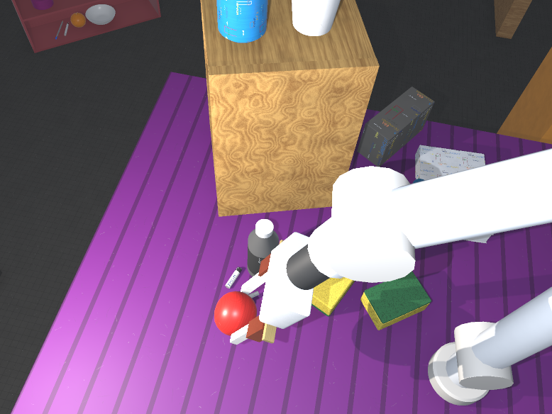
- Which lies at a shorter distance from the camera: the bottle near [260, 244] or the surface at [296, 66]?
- The surface at [296, 66]
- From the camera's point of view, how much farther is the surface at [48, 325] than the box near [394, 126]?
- Around 30.7 inches
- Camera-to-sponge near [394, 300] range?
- Around 35.5 inches
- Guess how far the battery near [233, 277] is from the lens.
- Around 37.0 inches
